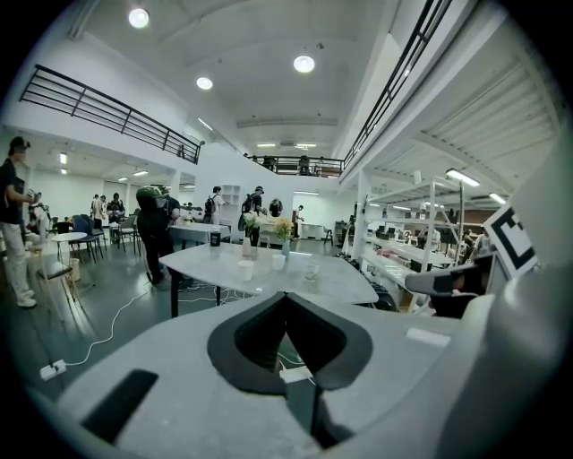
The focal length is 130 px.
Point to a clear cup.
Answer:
(310, 271)

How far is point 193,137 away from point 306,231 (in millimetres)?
6076

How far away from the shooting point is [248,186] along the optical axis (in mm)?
4185

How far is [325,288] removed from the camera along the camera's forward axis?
55.9 centimetres

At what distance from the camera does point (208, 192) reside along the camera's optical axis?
4.249m

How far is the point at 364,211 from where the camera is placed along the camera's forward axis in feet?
9.558

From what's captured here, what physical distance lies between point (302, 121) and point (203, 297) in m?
7.185

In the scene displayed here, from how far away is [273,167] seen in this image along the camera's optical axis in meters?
5.613

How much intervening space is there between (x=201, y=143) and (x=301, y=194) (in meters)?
4.776

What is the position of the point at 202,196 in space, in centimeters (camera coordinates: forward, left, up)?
(426.2, 295.4, 104.0)

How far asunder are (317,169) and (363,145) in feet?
10.044

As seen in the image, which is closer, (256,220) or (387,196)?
(256,220)

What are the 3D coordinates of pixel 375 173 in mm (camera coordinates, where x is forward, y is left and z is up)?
(3180, -2423, 1447)

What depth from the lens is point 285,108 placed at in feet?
14.946

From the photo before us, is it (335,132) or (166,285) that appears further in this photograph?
(335,132)

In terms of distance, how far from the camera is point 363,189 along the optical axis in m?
2.974

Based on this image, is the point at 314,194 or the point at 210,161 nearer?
the point at 210,161

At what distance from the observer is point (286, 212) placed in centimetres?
420.3
